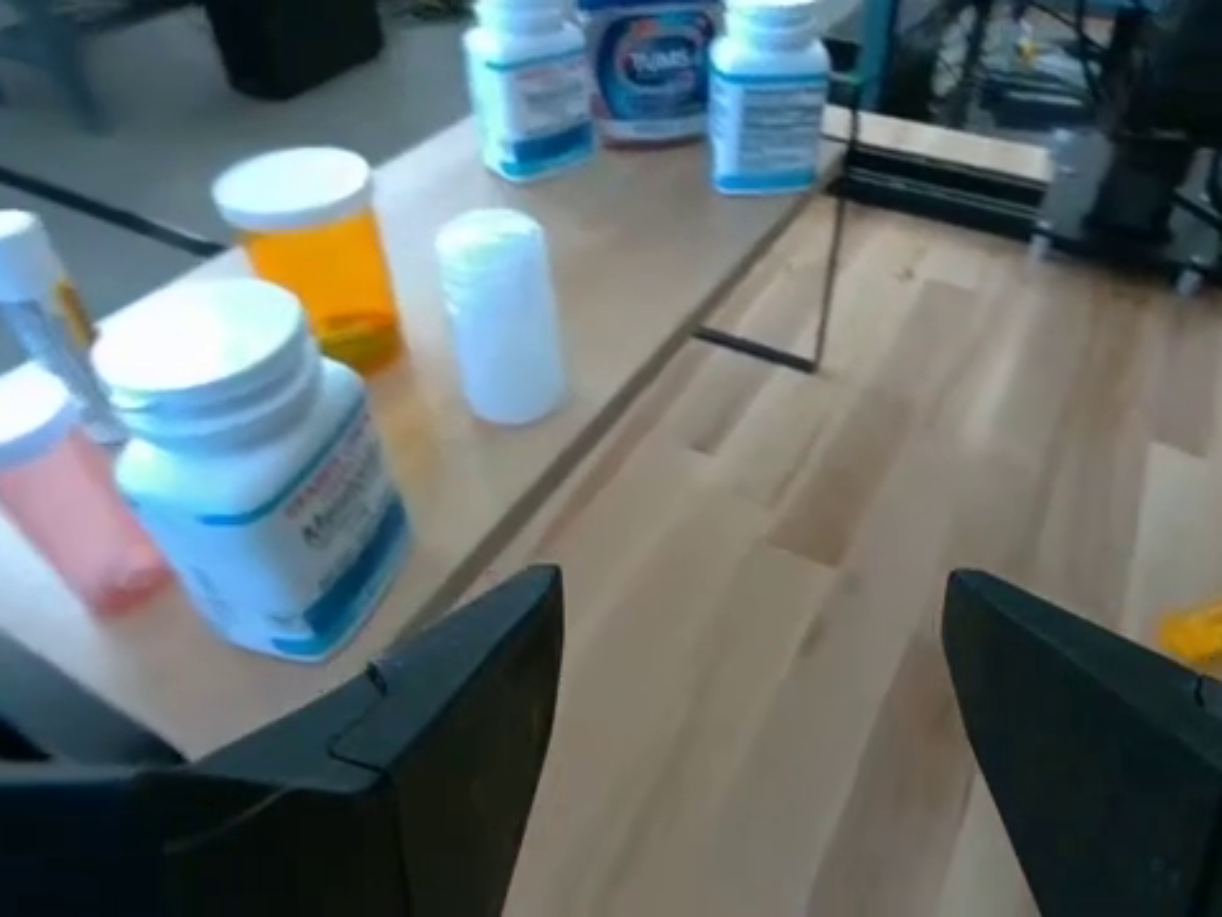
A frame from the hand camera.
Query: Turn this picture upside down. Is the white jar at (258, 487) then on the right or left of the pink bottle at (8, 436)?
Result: Left
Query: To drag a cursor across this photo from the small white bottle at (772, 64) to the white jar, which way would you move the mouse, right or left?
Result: Left
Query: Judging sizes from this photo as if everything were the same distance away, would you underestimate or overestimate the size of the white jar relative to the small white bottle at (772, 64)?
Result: Overestimate
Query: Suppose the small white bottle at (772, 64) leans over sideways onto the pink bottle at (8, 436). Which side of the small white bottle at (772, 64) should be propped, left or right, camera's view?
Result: Left
